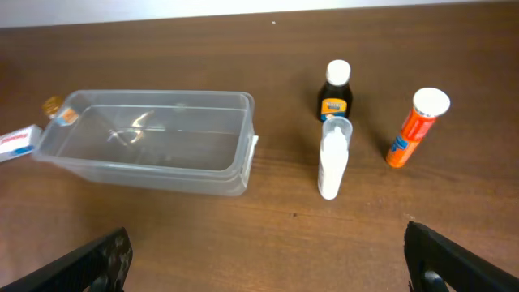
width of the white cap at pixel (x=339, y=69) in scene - 3.0 centimetres.
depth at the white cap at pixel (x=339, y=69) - 35.8 centimetres.
